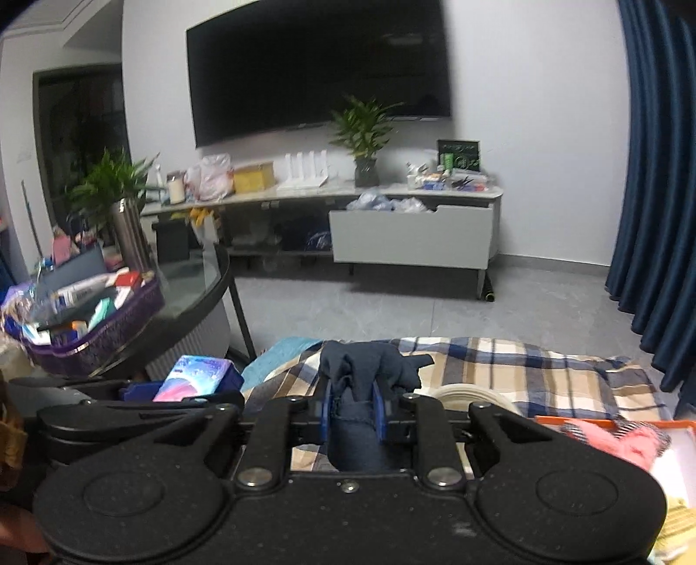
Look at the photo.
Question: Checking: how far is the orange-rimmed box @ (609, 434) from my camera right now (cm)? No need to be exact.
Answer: 20

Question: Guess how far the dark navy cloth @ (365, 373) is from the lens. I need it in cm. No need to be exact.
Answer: 12

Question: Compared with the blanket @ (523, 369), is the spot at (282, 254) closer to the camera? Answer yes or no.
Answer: No

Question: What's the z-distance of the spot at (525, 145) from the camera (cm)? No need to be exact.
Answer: 127

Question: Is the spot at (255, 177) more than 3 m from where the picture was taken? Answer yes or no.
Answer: No

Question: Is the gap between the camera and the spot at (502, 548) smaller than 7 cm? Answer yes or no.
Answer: Yes

